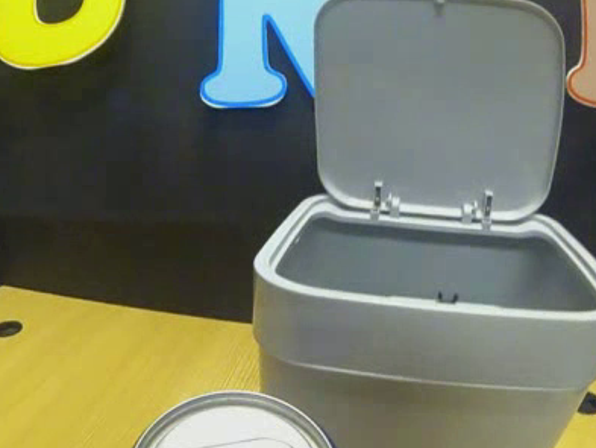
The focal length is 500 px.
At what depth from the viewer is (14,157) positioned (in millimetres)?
663

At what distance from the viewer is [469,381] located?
215 millimetres

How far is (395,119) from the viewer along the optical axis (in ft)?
1.177

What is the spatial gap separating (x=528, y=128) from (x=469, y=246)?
0.119m

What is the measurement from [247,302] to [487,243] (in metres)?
0.415

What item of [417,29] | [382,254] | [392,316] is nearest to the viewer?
[392,316]

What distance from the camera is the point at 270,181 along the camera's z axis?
62.9 centimetres

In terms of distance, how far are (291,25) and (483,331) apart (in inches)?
19.20

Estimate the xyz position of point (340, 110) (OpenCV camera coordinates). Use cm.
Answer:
(3.4, -10.0, 36.3)

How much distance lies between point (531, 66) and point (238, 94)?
1.232ft

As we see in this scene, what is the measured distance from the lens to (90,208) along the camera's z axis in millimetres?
682

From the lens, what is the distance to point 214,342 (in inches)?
25.47

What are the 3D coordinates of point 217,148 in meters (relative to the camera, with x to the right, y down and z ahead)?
(-0.104, -0.115, 0.623)

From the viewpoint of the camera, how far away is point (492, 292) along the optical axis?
39.0 cm

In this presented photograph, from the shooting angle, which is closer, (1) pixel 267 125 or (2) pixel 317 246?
(2) pixel 317 246

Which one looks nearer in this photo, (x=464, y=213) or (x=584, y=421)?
(x=464, y=213)

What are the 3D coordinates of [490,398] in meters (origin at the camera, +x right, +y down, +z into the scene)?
(0.101, 0.097, 0.217)

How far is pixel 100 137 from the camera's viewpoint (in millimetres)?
642

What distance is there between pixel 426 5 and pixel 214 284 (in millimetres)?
529

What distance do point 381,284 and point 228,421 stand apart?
294 mm

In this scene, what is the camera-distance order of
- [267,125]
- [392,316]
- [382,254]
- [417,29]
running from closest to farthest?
[392,316] → [417,29] → [382,254] → [267,125]

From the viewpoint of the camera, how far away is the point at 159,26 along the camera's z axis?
579mm

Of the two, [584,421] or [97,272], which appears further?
[97,272]
